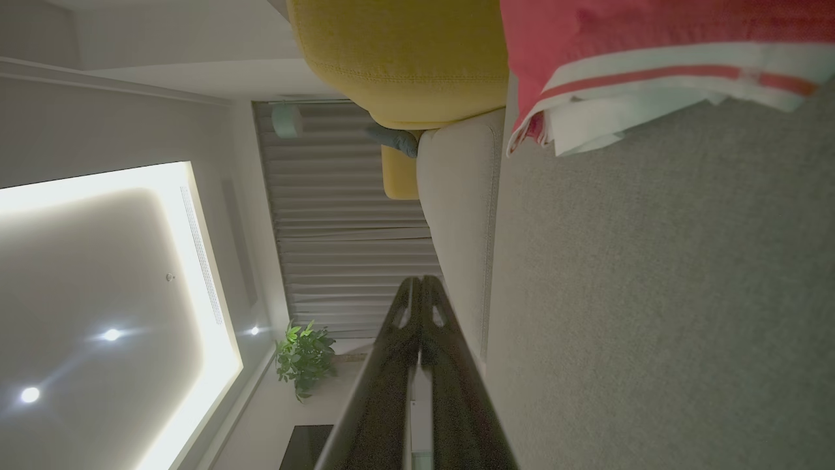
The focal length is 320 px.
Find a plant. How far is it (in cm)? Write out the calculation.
Pixel: (303, 350)
Edge pixels: (279, 377), (328, 337)
Apparent span = √((328 − 279)² + (377 − 337)²) = 63 px
Actual span ≈ 72.3 cm
Distance from the camera = focal length × actual span ÷ apparent span = 320 × 72.3 ÷ 63 = 367.2 cm
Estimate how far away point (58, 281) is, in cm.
154.5
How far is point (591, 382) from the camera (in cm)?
19.8
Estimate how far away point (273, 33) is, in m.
1.570
